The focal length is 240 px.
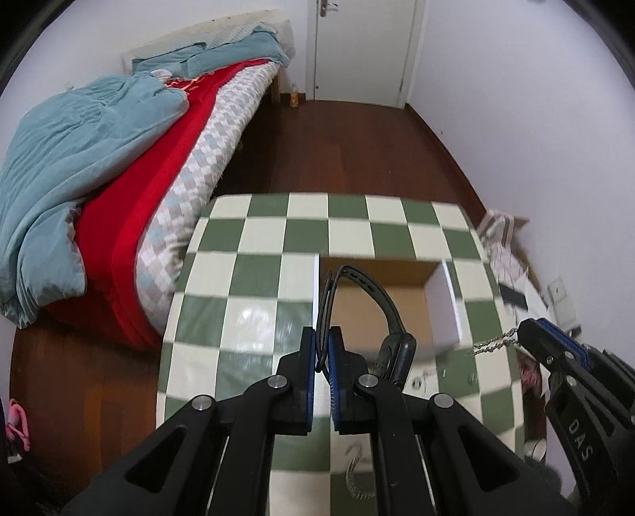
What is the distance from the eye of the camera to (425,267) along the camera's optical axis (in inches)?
12.40

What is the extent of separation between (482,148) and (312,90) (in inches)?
59.39

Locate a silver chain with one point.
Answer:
[492, 343]

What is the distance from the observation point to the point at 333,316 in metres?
0.326

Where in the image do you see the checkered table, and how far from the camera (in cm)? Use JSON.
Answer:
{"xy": [254, 278], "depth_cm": 35.3}

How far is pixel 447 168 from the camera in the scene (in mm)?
1335

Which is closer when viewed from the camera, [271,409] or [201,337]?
[271,409]

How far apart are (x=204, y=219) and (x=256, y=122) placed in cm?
150.5

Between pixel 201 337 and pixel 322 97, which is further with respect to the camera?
pixel 322 97

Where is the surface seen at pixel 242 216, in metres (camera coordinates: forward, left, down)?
(0.419, 0.140, -0.096)

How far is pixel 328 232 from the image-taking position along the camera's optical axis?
40.6 centimetres

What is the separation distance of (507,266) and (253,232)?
847 millimetres

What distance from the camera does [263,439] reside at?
4.9cm

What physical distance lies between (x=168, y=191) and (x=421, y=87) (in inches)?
80.37

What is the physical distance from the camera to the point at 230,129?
635 millimetres

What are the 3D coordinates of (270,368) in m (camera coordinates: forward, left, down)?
(0.286, 0.063, 0.126)

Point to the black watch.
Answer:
(391,349)

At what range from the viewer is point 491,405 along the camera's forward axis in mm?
253

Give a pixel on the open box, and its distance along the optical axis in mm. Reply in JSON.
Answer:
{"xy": [443, 302], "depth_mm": 293}

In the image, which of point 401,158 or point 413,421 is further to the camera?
point 401,158

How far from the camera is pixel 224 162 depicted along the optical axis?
57.9 centimetres
